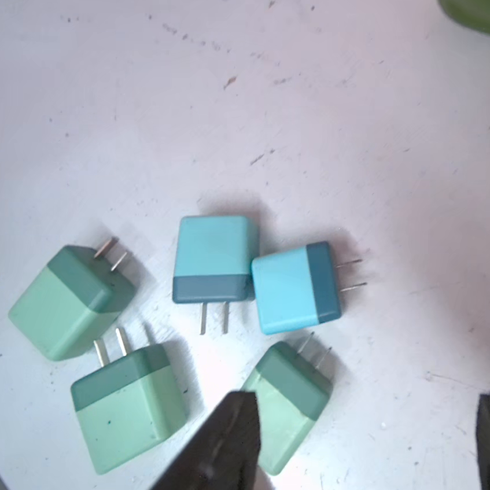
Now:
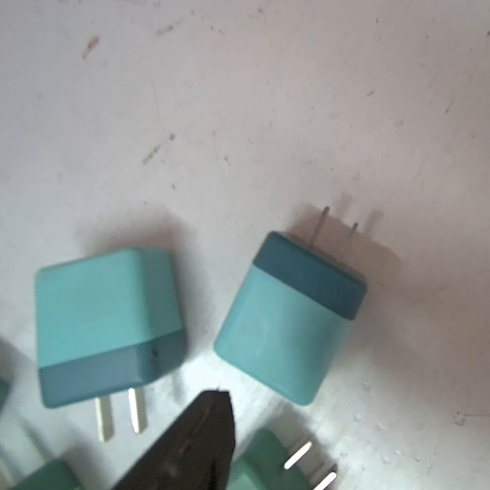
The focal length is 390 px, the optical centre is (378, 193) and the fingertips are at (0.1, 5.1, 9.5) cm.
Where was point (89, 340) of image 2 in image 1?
[208, 265]
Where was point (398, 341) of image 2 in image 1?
[396, 315]
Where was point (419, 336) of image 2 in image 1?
[410, 315]
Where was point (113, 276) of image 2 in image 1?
[231, 229]
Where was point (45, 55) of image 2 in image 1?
[199, 82]
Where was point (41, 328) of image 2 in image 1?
[179, 251]
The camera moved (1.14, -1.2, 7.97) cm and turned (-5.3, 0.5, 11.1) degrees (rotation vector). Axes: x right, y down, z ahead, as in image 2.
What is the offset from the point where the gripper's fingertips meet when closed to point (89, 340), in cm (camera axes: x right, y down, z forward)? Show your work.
Match in image 1: (208, 265)
Lens distortion: small
With the camera's turn undone = (208, 265) rotated by (5.3, -0.5, -11.1) degrees = (220, 260)
Parallax in x = 220 − 89 = 131 px
Pixels from centre = 220 − 378 = -158 px
Depth = (focal length × move right − pixels from centre × move ahead) / parallax = (390 × 1.14 − (-158) × 7.97) / 131 = (444.6 − (-1259.26)) / 131 = 1703.86 / 131 = 13.0 cm
Right of the camera ≈ -9.6 cm
Down from the camera ≈ 4.6 cm
From the fingertips = (right, down, depth) − fingertips = (-9.6, 4.6, 13.0) − (0.1, 5.1, 9.5) = (-9.7, -0.5, 3.5) cm
Would closing now pinch that exact spot? no
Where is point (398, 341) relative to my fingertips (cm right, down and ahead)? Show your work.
Match in image 1: (396, 315)
Lens distortion: small
With the camera's turn undone = (396, 315) rotated by (5.3, -0.5, -11.1) degrees = (411, 271)
Parallax in y = 271 − 341 = -70 px
Pixels from centre = 271 − 193 = 78 px
Depth = (focal length × move down − pixels from centre × move ahead) / parallax = (390 × (-1.2) − 78 × 7.97) / (-70) = (-468 − 621.66) / (-70) = -1089.66 / (-70) = 15.6 cm
Right of the camera ≈ 0.8 cm
Down from the camera ≈ 5.5 cm
From the fingertips = (right, down, depth) − fingertips = (0.8, 5.5, 15.6) − (0.1, 5.1, 9.5) = (0.7, 0.4, 6.1) cm
Would closing now pinch that exact spot? no
